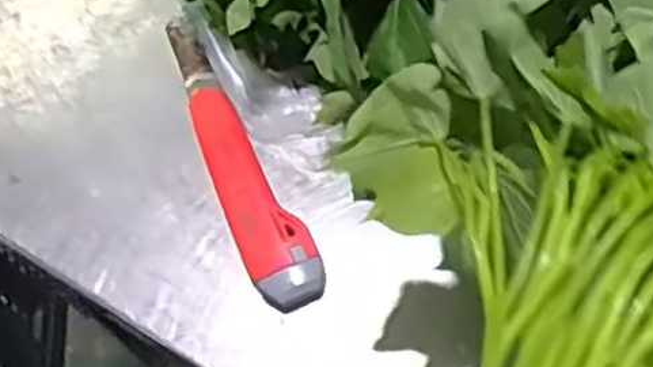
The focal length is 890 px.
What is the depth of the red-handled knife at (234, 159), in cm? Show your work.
Edges: (166, 26), (307, 305)
Real size across the view: about 17.7 cm
Apparent size = sqrt((307 - 166)^2 + (305 - 26)^2) = 313 px
Distance = focal length * real size / apparent size = 890 * 17.7 / 313 = 50.3 cm
